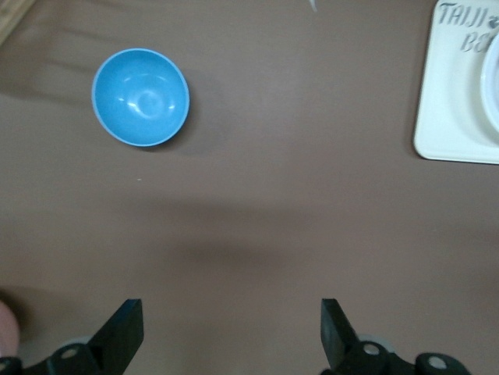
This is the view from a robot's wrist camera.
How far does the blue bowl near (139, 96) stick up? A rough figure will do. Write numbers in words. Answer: Forty-seven millimetres
